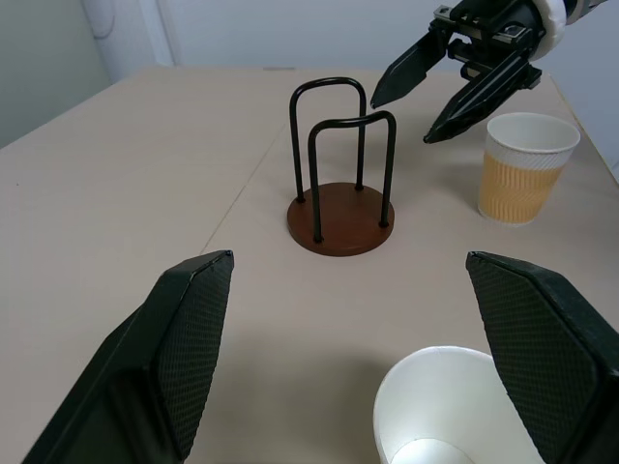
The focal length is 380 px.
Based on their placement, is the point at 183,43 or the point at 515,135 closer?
the point at 515,135

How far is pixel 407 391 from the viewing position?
0.585ft

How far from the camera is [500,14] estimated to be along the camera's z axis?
24.5cm

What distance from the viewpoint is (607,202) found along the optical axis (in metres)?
0.364

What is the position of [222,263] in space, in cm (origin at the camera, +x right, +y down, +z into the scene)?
(-2.2, 0.7, 9.4)

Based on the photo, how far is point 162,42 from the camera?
0.869 m

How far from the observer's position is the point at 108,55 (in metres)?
0.888

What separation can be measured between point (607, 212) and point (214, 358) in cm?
40.8

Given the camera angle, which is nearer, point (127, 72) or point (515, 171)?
point (515, 171)

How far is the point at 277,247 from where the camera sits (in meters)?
0.348

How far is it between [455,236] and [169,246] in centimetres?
26.7

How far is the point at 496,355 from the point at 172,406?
0.235ft

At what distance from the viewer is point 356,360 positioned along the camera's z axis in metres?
0.259

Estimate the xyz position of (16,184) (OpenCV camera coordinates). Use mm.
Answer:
(-372, -64, 470)

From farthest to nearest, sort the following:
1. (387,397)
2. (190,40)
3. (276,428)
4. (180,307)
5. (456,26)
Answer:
1. (190,40)
2. (456,26)
3. (276,428)
4. (387,397)
5. (180,307)

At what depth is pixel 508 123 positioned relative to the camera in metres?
0.341

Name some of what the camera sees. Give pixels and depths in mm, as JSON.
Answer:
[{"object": "holder", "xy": [340, 194], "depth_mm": 389}]

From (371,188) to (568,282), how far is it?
0.325 metres
